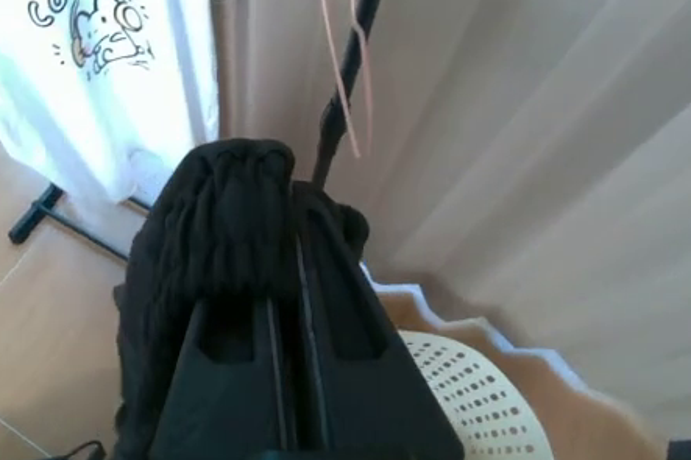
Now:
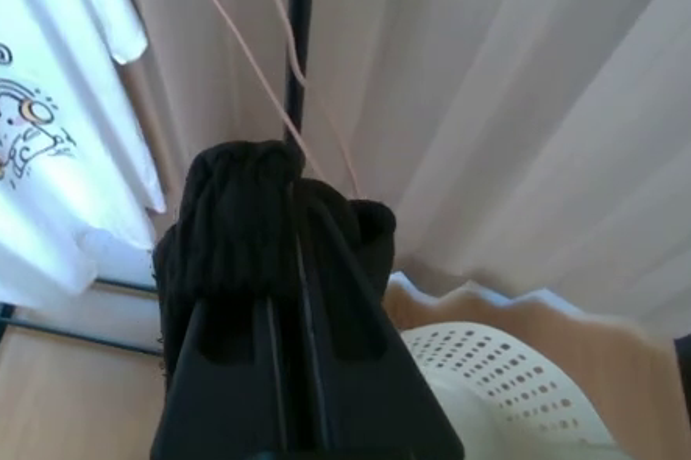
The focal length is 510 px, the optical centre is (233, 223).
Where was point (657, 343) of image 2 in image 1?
[650, 438]
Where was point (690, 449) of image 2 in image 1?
out of view
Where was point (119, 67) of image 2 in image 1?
[213, 0]
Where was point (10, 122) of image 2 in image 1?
[103, 19]
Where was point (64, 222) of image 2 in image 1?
[122, 132]
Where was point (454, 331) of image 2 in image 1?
[446, 348]
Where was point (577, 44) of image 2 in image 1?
[649, 97]
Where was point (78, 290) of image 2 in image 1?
[115, 200]
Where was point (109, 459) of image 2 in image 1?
[96, 359]
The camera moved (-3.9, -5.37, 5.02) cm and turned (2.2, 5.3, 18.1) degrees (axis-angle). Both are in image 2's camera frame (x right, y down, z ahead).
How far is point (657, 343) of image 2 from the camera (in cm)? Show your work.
In image 1: (650, 438)
Lens distortion: too large to triangulate
Depth ≈ 127.8 cm
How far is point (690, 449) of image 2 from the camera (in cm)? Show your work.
In image 1: out of view, so can't triangulate
Depth ≈ 116.0 cm
